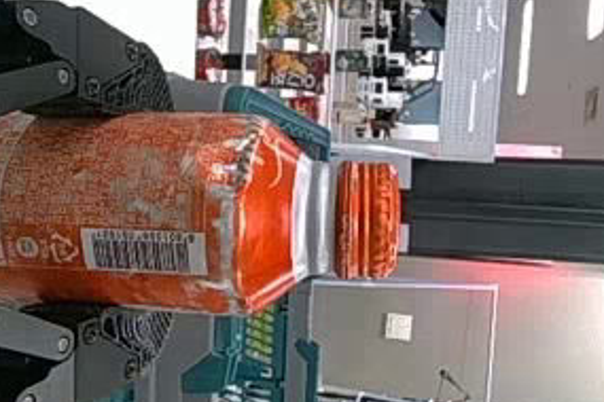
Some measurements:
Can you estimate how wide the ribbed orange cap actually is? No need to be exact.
Probably around 21mm.
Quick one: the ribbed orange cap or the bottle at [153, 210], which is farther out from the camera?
I'd go with the ribbed orange cap.
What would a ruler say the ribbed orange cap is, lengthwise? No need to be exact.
My estimate is 36mm.
